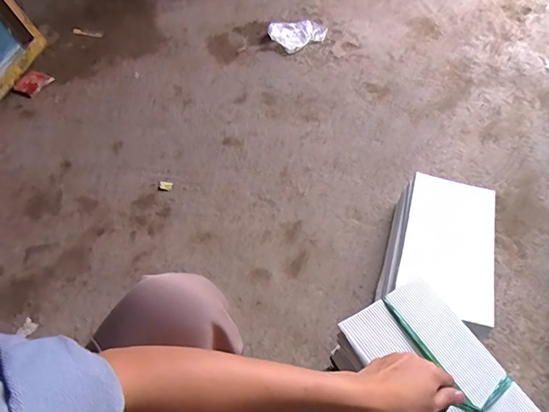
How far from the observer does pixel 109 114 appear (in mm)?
1039

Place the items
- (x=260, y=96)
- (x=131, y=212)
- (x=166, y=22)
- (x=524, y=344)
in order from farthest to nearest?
(x=166, y=22) → (x=260, y=96) → (x=131, y=212) → (x=524, y=344)

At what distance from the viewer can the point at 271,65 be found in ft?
3.789

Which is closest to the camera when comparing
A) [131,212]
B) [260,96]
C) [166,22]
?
[131,212]

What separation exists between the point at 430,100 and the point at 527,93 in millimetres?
269

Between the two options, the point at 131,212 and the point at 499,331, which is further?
the point at 131,212

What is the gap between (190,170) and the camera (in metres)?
0.915

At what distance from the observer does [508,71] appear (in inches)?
45.78

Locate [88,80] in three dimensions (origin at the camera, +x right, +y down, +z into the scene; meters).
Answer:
(-0.503, -0.341, 1.115)

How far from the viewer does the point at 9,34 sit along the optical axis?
1.078 m

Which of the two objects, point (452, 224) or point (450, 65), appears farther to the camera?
point (450, 65)

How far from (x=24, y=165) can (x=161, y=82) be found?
0.393 m

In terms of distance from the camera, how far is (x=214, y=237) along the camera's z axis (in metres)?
0.821

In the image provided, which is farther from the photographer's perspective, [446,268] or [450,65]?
[450,65]

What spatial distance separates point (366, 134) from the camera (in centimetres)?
100.7

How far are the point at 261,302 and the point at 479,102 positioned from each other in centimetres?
79.5

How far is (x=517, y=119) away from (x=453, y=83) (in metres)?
0.194

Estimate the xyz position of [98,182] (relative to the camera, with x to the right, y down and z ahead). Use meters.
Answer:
(-0.387, -0.052, 0.907)

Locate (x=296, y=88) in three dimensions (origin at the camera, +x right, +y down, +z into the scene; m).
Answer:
(0.059, -0.313, 1.101)

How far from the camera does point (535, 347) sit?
698mm

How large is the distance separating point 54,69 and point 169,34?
1.092 feet

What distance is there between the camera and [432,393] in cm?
37.4

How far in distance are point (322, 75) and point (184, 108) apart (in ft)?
1.291
